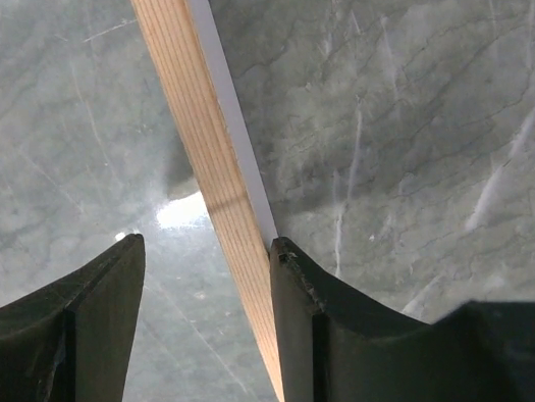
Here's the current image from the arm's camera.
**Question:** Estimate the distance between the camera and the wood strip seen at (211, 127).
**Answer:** Measured from the camera, the wood strip seen at (211, 127) is 128 mm away.

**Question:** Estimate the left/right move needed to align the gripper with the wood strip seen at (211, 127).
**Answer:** Seen from the wrist camera, the wood strip seen at (211, 127) is offset from the fingertips by 2 mm to the right.

